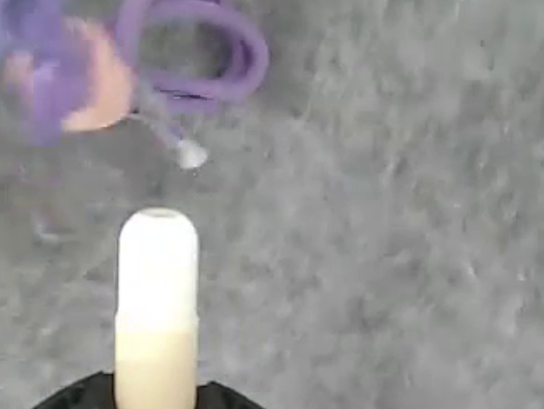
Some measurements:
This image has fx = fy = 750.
[INFO] the pale stick seen at (156, 323) to pixel (277, 12) straight line: 13.8 cm
[INFO] true distance pixel (316, 186) to pixel (264, 192): 1.6 cm
[INFO] the pale stick seen at (156, 323) distance to camera: 11.2 cm
[INFO] pixel (277, 12) camera distance: 22.7 cm
[INFO] pixel (331, 100) range from camera: 23.4 cm
[INFO] pixel (327, 194) depth (from camera): 23.8 cm
[INFO] distance from camera to pixel (264, 192): 23.6 cm
